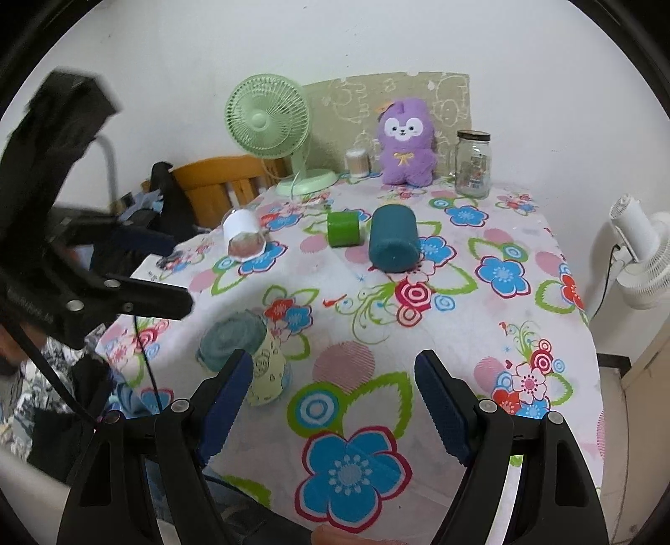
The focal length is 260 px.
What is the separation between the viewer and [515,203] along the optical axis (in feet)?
1.417

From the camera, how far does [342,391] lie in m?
0.215

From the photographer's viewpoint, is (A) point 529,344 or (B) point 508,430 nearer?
(B) point 508,430

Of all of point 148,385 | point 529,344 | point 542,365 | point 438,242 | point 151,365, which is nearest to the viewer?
point 542,365

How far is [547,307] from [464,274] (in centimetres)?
12.0

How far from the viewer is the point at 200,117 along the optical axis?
2.379ft

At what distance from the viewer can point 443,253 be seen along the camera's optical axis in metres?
0.340

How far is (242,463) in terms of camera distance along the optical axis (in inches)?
6.73

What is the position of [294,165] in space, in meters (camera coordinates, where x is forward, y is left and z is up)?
(0.634, 0.103, 0.323)

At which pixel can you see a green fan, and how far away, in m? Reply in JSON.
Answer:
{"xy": [268, 122], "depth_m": 0.469}

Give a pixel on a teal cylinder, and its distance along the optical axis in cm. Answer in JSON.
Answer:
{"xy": [394, 243], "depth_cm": 29.7}

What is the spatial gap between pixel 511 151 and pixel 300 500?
757 mm

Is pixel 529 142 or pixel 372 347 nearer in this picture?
pixel 372 347

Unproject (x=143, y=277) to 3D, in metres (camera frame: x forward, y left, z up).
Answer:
(0.561, 0.515, 0.022)

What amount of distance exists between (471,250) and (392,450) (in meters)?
0.292

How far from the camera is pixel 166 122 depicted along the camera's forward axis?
0.780 metres

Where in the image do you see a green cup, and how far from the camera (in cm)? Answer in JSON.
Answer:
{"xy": [344, 229], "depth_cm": 36.5}

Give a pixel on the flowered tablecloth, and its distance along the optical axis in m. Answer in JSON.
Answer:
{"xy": [461, 302], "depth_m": 0.267}

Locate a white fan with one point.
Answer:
(641,256)

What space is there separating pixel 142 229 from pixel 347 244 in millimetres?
285

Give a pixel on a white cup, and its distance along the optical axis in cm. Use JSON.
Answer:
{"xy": [241, 235], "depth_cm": 37.9}

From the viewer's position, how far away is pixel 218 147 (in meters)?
0.798

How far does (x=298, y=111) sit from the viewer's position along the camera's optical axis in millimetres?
462
